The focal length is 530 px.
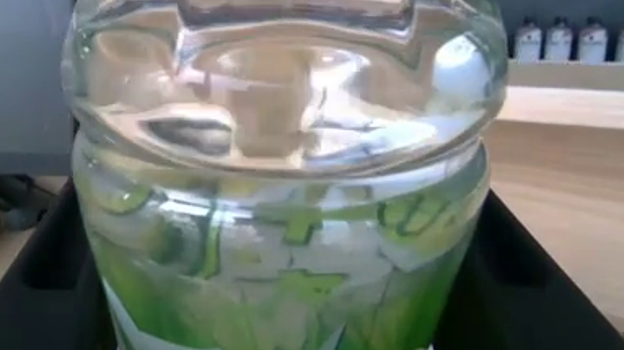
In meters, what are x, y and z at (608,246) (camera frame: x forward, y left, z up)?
(0.402, -0.198, -0.048)

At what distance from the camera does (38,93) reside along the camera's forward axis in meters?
0.351

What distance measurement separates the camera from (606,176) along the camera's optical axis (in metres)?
0.388

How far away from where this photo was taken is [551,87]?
0.944ft

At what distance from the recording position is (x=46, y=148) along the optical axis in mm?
355

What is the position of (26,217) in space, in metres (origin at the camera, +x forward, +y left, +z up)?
(0.487, 0.274, -0.042)

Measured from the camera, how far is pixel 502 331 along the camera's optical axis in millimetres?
80

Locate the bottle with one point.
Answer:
[279,183]

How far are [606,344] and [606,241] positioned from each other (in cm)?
35.9

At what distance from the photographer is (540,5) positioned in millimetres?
1577

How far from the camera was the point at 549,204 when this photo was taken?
1.323ft

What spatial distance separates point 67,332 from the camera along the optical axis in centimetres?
7.2
